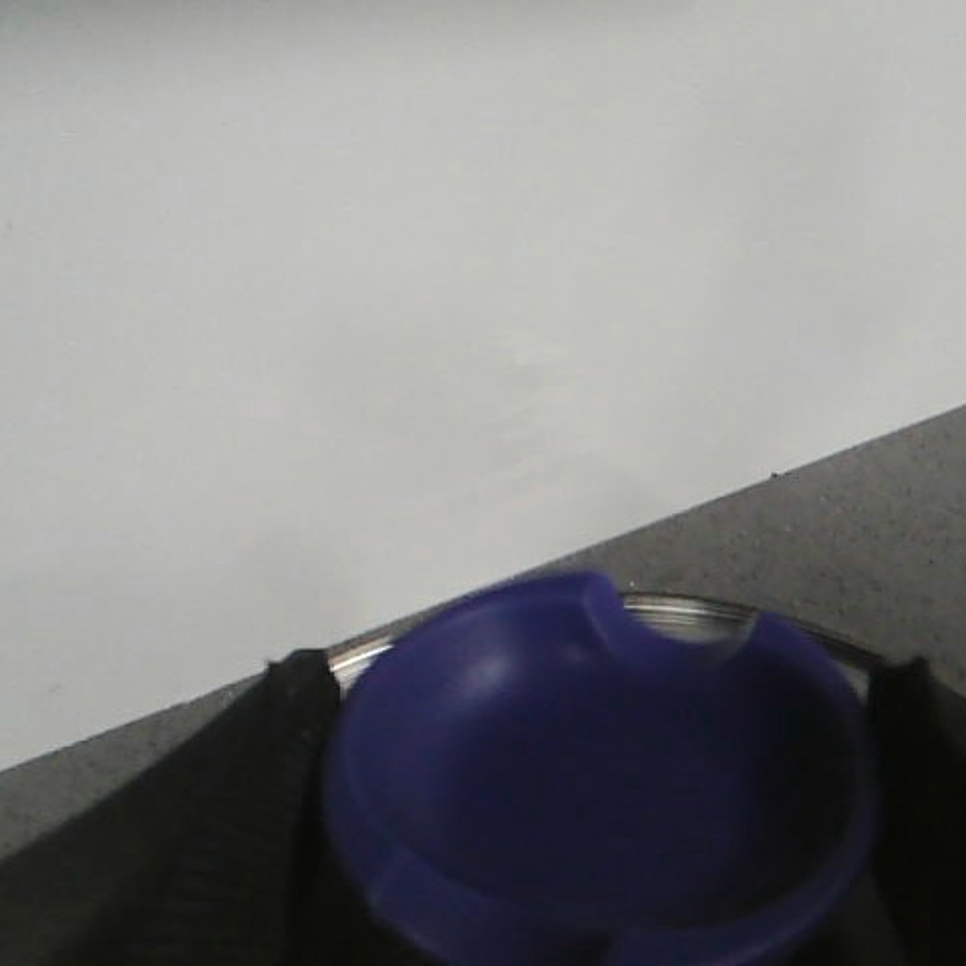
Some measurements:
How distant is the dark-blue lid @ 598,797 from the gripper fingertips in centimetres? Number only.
0.8
